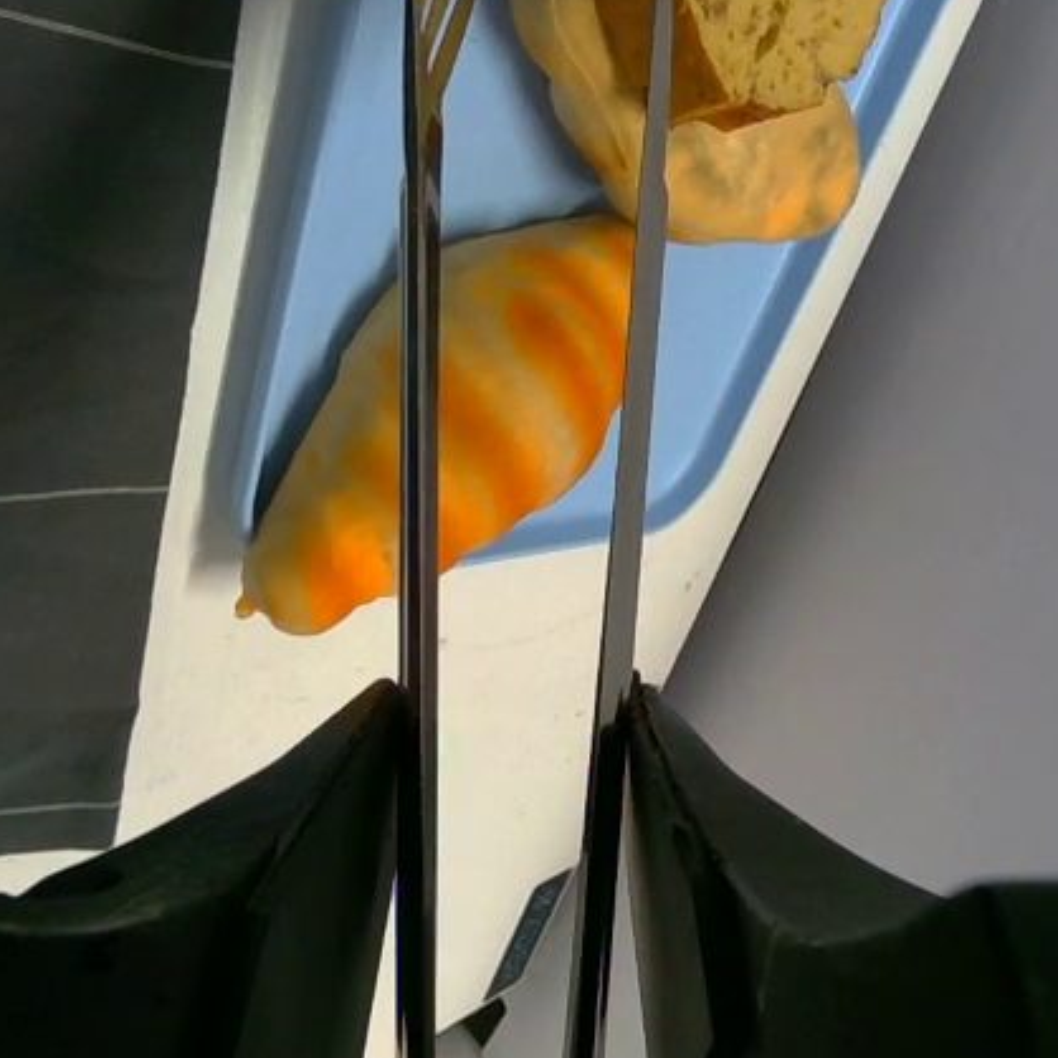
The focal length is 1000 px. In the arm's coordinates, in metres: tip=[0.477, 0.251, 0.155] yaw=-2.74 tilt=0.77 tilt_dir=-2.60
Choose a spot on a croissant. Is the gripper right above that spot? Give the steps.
Croissant: pixel (535, 294)
Where the gripper would land: (109, 349)
Gap right in the image ≈ 0.091 m
Gap up in the image ≈ -0.006 m, after correcting for the viewing angle (in raw pixels, the point is above the landing spot)
Image right, in the arm's axes = (cos(yaw), sin(yaw)) = (cos(-2.74), sin(-2.74)) = (-0.920, -0.391)
Image up, in the arm's axes = (-sin(yaw), cos(yaw)) = (0.391, -0.920)
Move = gap right × image right + gap up × image up = 0.091 × (-0.920, -0.391) + (-0.006) × (0.391, -0.920) = (-0.086, -0.030) m
Goal = tip + move = (0.477, 0.251) + (-0.086, -0.030) = (0.391, 0.221) m
Distance to move = √((-0.086)² + (-0.030)²) = 0.091 m
Lined up (within 0.02 m)? 0.091 ≥ 0.02, so no
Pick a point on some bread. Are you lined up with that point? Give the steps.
Bread: pixel (765, 34)
Where the gripper would land: (109, 349)
Gap right in the image ≈ 0.135 m
Gap up in the image ≈ 0.050 m
Image right, in the arm's axes = (cos(yaw), sin(yaw)) = (cos(-2.74), sin(-2.74)) = (-0.920, -0.391)
Image up, in the arm's axes = (-sin(yaw), cos(yaw)) = (0.391, -0.920)
Move = gap right × image right + gap up × image up = 0.135 × (-0.920, -0.391) + 0.050 × (0.391, -0.920) = (-0.105, -0.099) m
Goal = tip + move = (0.477, 0.251) + (-0.105, -0.099) = (0.372, 0.152) m
Distance to move = √((-0.105)² + (-0.099)²) = 0.144 m
Lined up (within 0.02 m)? 0.144 ≥ 0.02, so no
